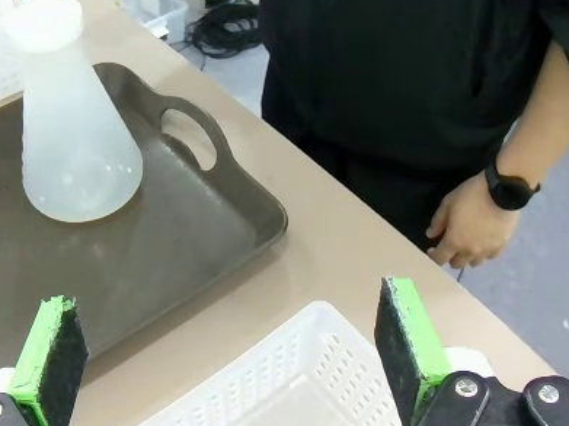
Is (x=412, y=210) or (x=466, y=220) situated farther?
(x=412, y=210)

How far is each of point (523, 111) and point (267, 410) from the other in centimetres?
35.4

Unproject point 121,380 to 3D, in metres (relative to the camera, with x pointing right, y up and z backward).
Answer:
(-0.109, -0.117, -0.339)

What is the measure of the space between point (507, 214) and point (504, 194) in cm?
3.0

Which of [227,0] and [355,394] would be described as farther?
[227,0]

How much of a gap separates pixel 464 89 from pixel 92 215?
1.130ft

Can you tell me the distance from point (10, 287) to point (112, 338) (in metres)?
0.095

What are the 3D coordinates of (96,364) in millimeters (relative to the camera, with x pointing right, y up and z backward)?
(-129, -108, -343)

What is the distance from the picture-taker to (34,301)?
0.363 m

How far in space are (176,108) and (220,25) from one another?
5.649ft

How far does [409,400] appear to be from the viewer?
0.109 metres

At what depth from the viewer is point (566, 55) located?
0.389 meters

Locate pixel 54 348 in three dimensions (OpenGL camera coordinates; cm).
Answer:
(-5.3, -3.2, -11.2)

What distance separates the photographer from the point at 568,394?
0.298 feet

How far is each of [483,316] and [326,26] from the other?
296 mm

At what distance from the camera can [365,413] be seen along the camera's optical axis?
0.326m

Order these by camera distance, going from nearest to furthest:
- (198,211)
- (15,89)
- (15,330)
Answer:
(15,330) < (198,211) < (15,89)

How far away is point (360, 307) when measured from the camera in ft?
1.291

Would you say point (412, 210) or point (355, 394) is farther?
point (412, 210)

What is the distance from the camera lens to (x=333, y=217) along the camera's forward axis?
447 millimetres

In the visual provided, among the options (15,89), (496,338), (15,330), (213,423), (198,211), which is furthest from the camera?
(15,89)

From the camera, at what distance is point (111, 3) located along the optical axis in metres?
0.638

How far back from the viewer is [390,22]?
43.9 cm
